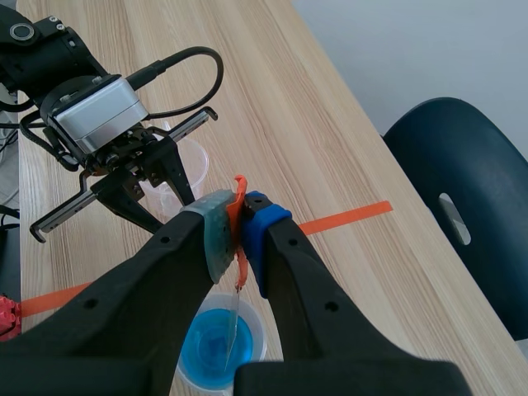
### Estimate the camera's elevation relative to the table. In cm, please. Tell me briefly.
The camera is 42.9 centimetres above the table.

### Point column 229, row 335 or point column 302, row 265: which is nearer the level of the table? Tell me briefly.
The one that's lower is point column 229, row 335.

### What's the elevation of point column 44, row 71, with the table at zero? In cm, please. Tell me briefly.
Relative to the table, the height of point column 44, row 71 is 24.2 centimetres.

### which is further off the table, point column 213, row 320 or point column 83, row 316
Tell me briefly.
The one that's higher is point column 83, row 316.

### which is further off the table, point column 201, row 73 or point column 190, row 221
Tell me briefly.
Of point column 201, row 73 and point column 190, row 221, point column 190, row 221 is higher.

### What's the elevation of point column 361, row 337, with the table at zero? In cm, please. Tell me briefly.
Measured up from the table, point column 361, row 337 is at 36.8 centimetres.

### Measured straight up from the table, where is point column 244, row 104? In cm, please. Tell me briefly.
Point column 244, row 104 is 0.0 centimetres above the table.

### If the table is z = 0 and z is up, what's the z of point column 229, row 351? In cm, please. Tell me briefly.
Point column 229, row 351 is 1.7 centimetres above the table.

